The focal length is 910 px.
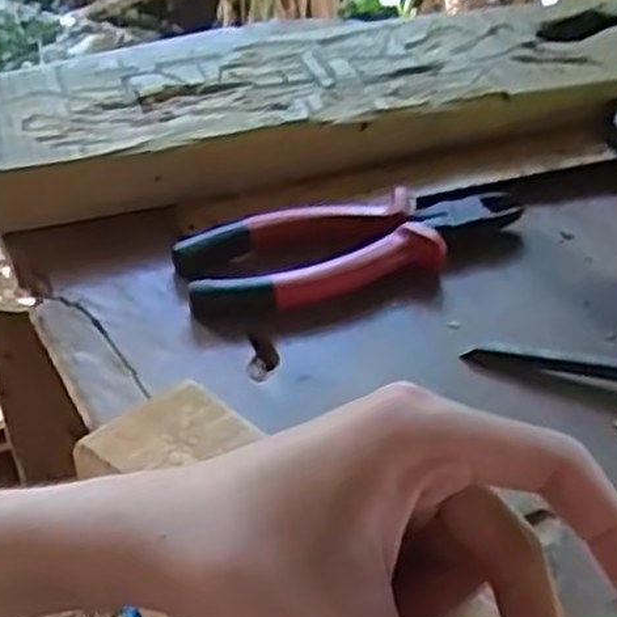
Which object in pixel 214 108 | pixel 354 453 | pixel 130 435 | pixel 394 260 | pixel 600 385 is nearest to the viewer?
pixel 354 453

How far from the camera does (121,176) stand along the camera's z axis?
0.49 m

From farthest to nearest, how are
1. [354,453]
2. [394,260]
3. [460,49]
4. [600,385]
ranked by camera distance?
[460,49]
[394,260]
[600,385]
[354,453]

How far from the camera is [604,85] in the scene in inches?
21.95

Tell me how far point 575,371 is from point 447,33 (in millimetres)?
271

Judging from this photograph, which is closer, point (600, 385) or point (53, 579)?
point (53, 579)

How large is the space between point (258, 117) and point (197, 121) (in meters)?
0.04

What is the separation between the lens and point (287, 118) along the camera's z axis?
0.52m

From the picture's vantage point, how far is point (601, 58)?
57.6cm

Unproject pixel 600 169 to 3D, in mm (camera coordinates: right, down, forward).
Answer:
(167, -80, 543)

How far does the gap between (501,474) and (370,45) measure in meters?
0.39

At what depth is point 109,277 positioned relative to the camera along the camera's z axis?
0.47 meters

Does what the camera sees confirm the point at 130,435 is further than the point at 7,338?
No

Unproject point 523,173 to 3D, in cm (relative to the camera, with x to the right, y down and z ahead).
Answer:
(12.3, -7.8, 54.1)

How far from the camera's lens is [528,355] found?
0.43 meters

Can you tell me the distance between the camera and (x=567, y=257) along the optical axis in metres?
0.50

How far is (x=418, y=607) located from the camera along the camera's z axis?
0.28 m

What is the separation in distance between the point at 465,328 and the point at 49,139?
0.24m

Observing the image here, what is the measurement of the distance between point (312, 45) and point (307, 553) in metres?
0.41

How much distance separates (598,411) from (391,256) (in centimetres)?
12.5

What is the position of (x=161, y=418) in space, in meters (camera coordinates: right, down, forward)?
(-0.056, 0.042, 0.343)

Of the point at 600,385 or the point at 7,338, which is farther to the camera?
the point at 7,338

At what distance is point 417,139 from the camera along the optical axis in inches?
21.13
